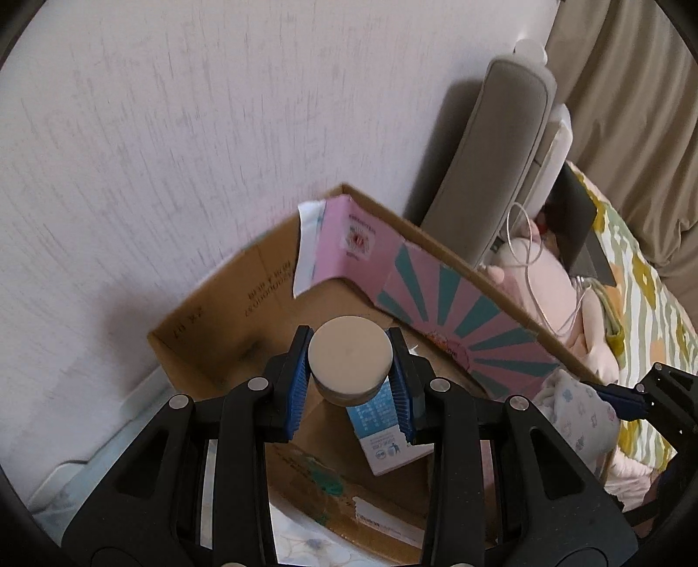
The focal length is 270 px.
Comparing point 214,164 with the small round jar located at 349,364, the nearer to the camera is the small round jar located at 349,364.
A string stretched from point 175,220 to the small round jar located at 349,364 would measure 13cm.
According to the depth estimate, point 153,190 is 11cm from the camera.
